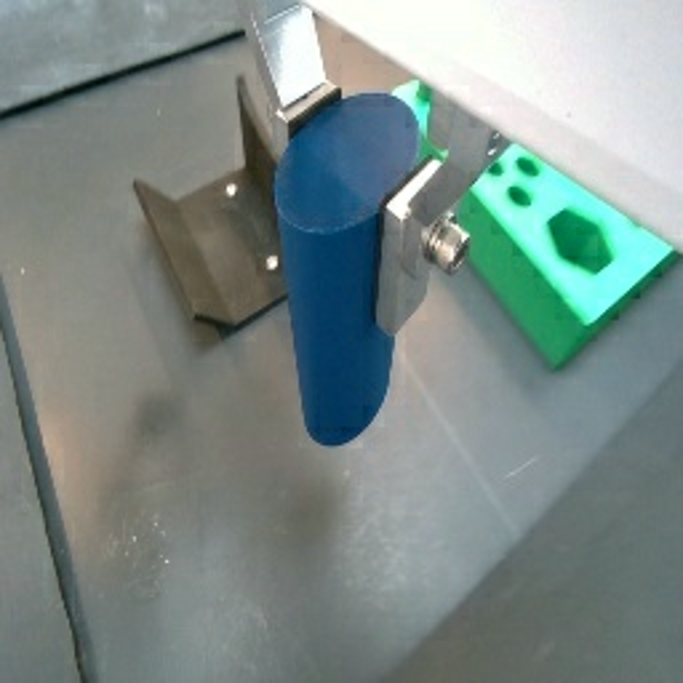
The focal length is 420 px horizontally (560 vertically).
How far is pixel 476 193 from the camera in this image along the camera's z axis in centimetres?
33.9

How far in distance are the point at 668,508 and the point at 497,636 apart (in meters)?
0.116

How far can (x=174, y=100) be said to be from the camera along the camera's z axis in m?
0.442

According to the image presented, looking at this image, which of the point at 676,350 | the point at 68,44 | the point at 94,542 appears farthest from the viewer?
the point at 68,44

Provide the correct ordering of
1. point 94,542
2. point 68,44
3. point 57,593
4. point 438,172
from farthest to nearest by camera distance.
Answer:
1. point 68,44
2. point 94,542
3. point 57,593
4. point 438,172

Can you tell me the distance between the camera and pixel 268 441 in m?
0.291

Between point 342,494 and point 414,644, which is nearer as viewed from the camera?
point 414,644

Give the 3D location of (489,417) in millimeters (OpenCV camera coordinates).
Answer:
(116, 43, 308)

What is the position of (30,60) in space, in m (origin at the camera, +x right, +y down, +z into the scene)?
(-0.307, -0.214, 0.418)

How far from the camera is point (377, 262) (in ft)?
0.399

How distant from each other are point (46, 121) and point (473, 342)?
1.458 feet

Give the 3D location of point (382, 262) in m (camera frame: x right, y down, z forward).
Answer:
(0.014, -0.017, 0.120)

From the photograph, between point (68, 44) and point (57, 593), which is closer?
point (57, 593)

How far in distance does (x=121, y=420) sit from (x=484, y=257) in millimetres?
300

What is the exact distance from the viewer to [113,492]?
0.888 feet

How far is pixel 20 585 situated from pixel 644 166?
0.975 ft

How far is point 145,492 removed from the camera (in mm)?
272

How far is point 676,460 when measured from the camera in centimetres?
26.3

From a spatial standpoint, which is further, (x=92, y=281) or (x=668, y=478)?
(x=92, y=281)

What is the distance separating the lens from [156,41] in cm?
46.0

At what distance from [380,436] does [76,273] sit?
266 millimetres

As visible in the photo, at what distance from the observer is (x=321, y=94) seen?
0.132 m
